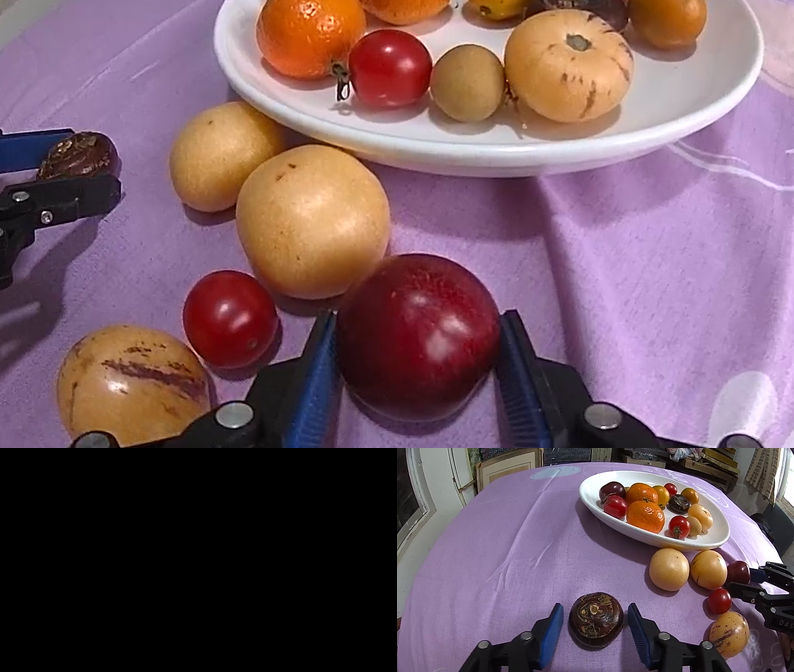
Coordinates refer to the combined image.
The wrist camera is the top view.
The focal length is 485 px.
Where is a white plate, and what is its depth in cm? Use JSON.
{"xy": [699, 113], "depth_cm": 12.7}
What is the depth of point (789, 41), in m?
0.227
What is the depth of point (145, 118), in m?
0.220
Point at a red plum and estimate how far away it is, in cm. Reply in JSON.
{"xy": [417, 334], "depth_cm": 10.2}
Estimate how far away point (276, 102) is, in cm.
15.0
